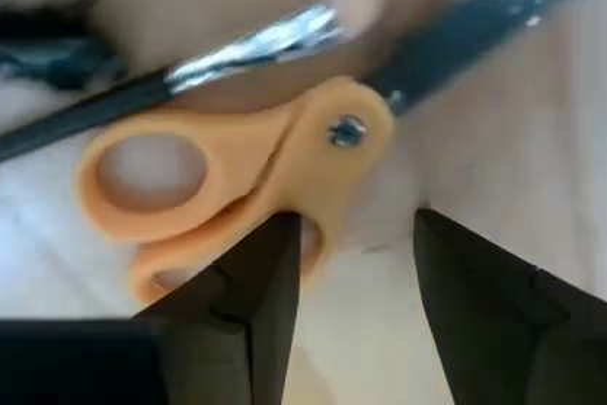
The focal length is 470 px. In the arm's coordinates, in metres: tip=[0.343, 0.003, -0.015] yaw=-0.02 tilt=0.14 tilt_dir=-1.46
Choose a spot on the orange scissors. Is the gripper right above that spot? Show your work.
Orange scissors: at (290, 155)
Where the gripper would land: (361, 226)
Gap right in the image ≈ -0.015 m
Gap up in the image ≈ 0.024 m
Image right, in the arm's axes = (cos(yaw), sin(yaw)) = (cos(-0.02), sin(-0.02)) = (1.000, -0.020)
Image up, in the arm's axes = (-sin(yaw), cos(yaw)) = (0.020, 1.000)
Move = gap right × image right + gap up × image up = -0.015 × (1.000, -0.020) + 0.024 × (0.020, 1.000) = (-0.015, 0.024) m
Target = tip + move = (0.343, 0.003) + (-0.015, 0.024) = (0.328, 0.027) m
Length of the move = √((-0.015)² + 0.024²) = 0.028 m
Lined up (within 0.02 m)? 0.028 ≥ 0.02, so no
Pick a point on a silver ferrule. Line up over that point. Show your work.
Silver ferrule: at (303, 34)
Where the gripper would land: (361, 226)
Gap right in the image ≈ -0.013 m
Gap up in the image ≈ 0.047 m
Image right, in the arm's axes = (cos(yaw), sin(yaw)) = (cos(-0.02), sin(-0.02)) = (1.000, -0.020)
Image up, in the arm's axes = (-sin(yaw), cos(yaw)) = (0.020, 1.000)
Move = gap right × image right + gap up × image up = -0.013 × (1.000, -0.020) + 0.047 × (0.020, 1.000) = (-0.012, 0.047) m
Target = tip + move = (0.343, 0.003) + (-0.012, 0.047) = (0.331, 0.050) m
Length of the move = √((-0.012)² + 0.047²) = 0.049 m
Lined up already (within 0.02 m)? 0.049 ≥ 0.02, so no
